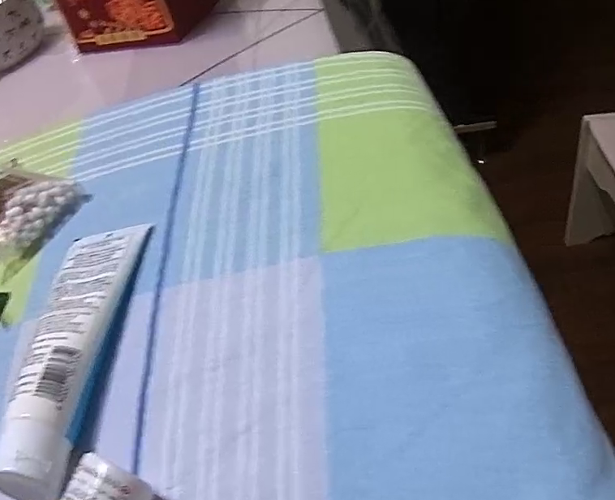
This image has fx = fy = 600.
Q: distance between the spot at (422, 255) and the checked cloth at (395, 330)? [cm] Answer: ~3.8 centimeters
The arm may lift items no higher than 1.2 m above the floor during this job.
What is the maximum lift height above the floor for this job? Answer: 1.2 m
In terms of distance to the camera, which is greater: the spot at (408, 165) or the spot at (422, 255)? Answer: the spot at (408, 165)
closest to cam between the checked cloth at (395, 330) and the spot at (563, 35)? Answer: the checked cloth at (395, 330)
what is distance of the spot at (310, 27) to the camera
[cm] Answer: ~40.9 centimeters
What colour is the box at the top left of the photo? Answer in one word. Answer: Red
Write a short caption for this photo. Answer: A squeeze tube and a pack of cotton swabs lie on a blue, green and lavender checked surface.
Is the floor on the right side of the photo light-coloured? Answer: No, the floor there is dark brown.
